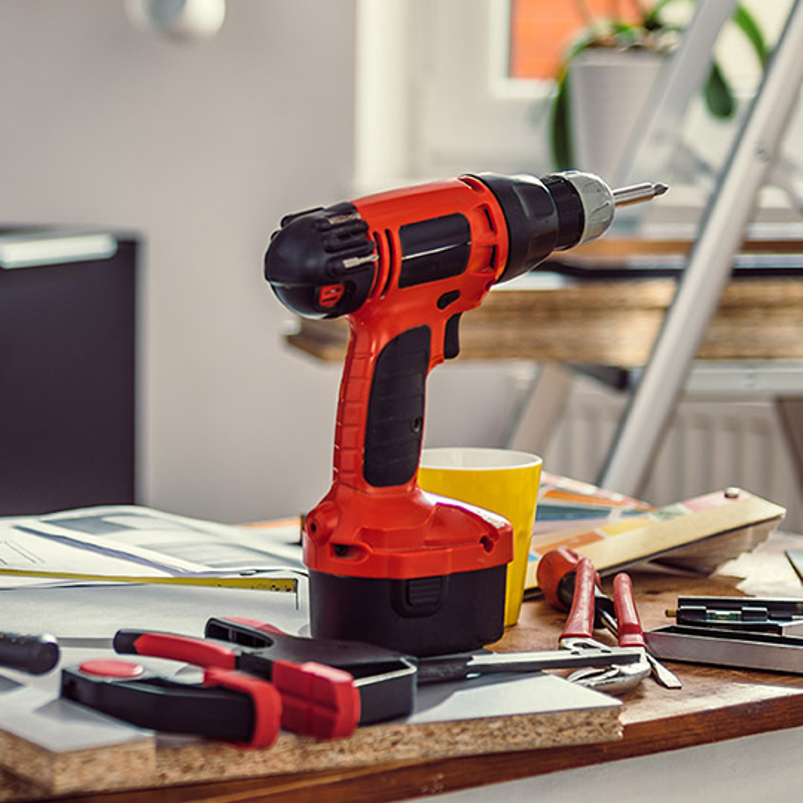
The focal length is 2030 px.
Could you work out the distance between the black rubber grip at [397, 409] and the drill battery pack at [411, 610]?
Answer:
about 4.0 inches
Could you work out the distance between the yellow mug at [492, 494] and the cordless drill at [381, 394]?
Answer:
about 5.7 inches
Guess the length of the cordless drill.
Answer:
about 9.4 inches
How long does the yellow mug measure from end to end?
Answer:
about 4.1 inches
